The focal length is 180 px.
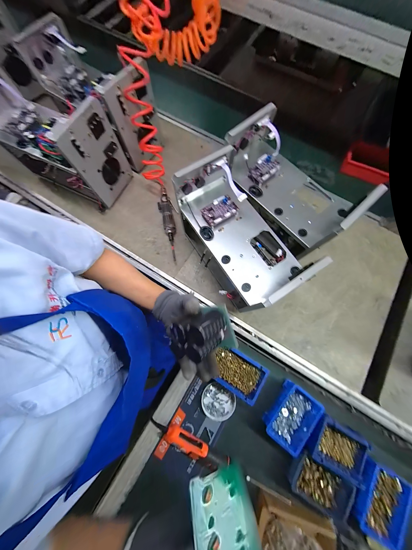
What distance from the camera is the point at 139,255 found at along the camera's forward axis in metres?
0.66

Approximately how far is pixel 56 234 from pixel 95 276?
104 millimetres

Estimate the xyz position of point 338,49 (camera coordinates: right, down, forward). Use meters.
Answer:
(0.318, -0.538, 0.426)

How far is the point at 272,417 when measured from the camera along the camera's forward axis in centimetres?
49.3

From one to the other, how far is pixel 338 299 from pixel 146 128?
35.25 inches

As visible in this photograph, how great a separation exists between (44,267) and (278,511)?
2.422 feet

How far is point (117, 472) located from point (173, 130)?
1.24 metres

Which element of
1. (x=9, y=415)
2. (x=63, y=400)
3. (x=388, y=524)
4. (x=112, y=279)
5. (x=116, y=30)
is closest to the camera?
(x=9, y=415)

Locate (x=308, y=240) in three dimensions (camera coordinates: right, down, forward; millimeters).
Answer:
(285, -96, 495)

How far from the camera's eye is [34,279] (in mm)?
169

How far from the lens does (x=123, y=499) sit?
46.5 cm

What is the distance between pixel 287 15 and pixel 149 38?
351mm

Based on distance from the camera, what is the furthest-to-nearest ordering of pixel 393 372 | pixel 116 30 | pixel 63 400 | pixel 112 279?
pixel 116 30, pixel 393 372, pixel 112 279, pixel 63 400

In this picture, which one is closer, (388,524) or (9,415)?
(9,415)

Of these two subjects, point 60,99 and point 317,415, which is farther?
point 60,99

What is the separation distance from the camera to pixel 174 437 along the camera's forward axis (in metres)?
0.47

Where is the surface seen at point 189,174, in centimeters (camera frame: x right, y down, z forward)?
(-3.9, -24.2, 42.8)

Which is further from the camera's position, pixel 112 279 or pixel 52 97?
pixel 52 97

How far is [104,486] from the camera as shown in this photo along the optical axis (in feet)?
1.52

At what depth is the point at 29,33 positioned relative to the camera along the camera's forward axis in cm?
55.6

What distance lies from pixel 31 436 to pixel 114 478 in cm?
53.1

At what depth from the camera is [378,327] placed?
60.8 centimetres

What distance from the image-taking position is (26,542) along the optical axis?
7.26 inches
